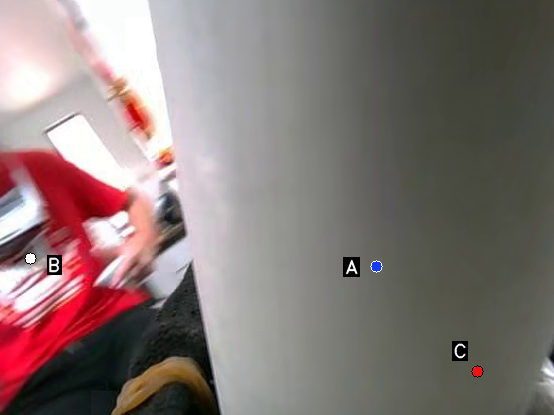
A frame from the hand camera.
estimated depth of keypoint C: 0.060 m
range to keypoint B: 0.976 m
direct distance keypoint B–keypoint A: 1.087 m
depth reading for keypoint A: 0.052 m
